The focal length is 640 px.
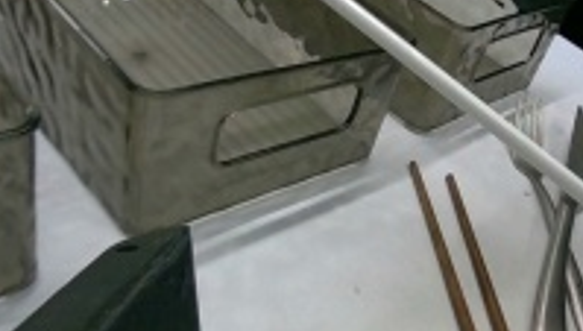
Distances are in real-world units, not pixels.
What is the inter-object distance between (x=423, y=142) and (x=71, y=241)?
21.3 cm

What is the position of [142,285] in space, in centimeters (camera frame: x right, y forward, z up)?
(-1.8, 8.2, -1.5)

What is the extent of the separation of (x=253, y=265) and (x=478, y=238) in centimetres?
12.7

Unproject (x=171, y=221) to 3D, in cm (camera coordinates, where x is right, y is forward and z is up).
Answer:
(-5.1, 28.9, -2.5)

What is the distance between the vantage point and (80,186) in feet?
0.993

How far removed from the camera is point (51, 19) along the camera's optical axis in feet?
0.913

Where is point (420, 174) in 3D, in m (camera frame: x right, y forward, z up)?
(0.075, 0.364, -0.005)

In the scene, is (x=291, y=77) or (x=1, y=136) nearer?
(x=1, y=136)

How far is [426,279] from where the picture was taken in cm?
30.1

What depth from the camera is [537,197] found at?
14.75 inches

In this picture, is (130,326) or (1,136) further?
(1,136)

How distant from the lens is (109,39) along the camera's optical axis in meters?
0.397

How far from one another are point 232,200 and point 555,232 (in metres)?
0.177

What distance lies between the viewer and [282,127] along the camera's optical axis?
36.8 cm

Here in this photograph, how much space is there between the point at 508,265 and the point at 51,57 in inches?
9.32

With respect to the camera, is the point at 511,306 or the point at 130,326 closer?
the point at 130,326

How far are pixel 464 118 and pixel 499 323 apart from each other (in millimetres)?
182

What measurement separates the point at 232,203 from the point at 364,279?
0.072m

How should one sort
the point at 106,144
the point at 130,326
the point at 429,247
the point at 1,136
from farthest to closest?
the point at 429,247
the point at 106,144
the point at 1,136
the point at 130,326

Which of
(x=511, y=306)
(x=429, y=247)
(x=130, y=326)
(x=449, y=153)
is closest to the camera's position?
(x=130, y=326)

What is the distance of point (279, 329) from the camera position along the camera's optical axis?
10.32 inches

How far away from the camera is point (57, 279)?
26.1 centimetres

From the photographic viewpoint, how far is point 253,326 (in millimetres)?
261
